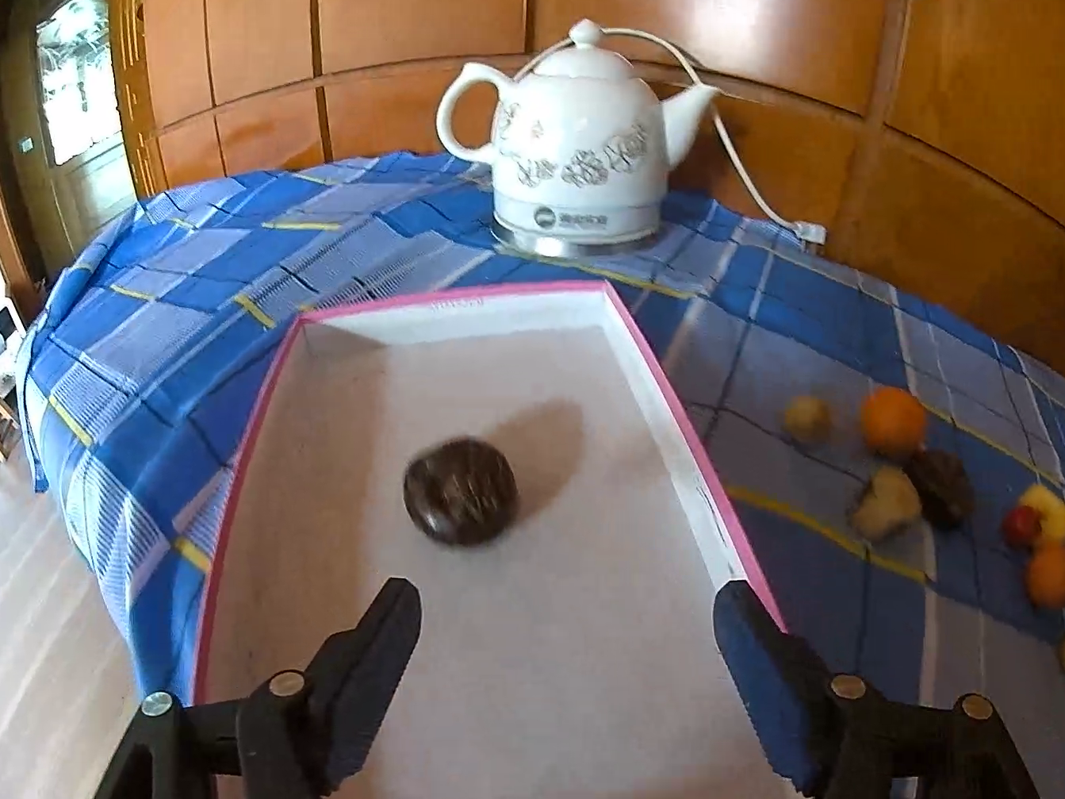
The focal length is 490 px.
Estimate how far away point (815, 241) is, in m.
0.423
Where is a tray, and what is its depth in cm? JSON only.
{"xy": [664, 409], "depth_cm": 21.0}
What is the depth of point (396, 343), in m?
0.272
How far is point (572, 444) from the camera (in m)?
0.224
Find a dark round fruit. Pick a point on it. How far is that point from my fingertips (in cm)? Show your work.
Where the fingertips would meet: pixel (564, 581), depth: about 13.1 cm
Dark round fruit: pixel (458, 486), depth: about 17.4 cm
Forward = object depth - fingertip depth = 17.4 - 13.1 = 4.3 cm
Right of the fingertips: about -3.9 cm
Down from the fingertips: about -2.3 cm
Straight-line distance = sqrt(forward^2 + right^2 + down^2) = sqrt(4.3^2 + (-3.9)^2 + (-2.3)^2) = 6.2 cm
